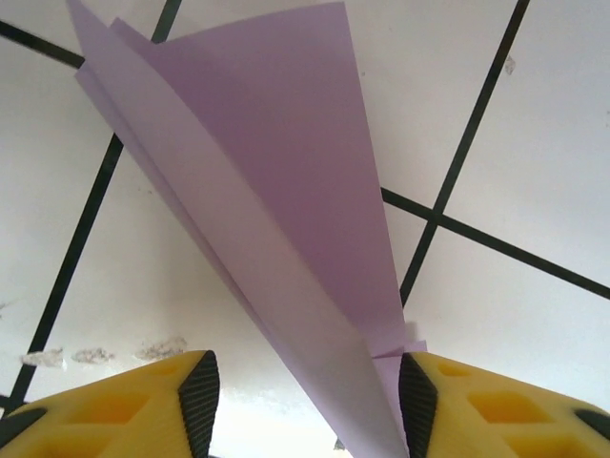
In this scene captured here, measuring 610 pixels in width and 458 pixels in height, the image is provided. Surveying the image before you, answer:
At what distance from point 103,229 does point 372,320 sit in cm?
8.6

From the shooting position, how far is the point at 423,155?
12.2 centimetres

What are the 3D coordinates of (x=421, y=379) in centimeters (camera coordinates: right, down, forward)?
(2.5, 3.1, 7.8)

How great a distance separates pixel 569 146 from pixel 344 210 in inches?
3.25

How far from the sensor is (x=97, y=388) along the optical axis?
7.2 centimetres

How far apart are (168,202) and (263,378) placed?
0.062 m

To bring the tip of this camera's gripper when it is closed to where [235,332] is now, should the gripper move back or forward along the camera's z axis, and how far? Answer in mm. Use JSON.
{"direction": "forward", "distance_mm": 24}

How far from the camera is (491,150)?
0.408 feet

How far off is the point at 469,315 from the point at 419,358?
0.174 feet

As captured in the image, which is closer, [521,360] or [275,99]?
[275,99]

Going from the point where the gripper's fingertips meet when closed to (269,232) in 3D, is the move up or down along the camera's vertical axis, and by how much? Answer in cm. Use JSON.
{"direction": "up", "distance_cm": 3.4}

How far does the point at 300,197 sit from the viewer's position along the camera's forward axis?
0.114 meters

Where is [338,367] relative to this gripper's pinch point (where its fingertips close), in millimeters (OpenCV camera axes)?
(10, 9, 25)

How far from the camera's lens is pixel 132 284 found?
11.3 centimetres

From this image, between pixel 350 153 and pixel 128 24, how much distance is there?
0.244ft

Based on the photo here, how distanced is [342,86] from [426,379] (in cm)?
8.5

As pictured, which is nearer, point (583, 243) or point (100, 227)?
point (100, 227)

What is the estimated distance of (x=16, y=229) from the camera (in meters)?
0.107

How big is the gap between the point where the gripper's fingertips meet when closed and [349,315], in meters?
0.029

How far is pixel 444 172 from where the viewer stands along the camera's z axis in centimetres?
12.3

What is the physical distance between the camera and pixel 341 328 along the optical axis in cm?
11.8

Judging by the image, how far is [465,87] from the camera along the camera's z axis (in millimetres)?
122

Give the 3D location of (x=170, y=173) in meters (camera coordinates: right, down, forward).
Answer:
(-0.039, -0.017, 0.111)

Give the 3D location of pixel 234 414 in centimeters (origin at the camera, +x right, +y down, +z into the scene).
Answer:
(-2.2, 5.8, 12.0)
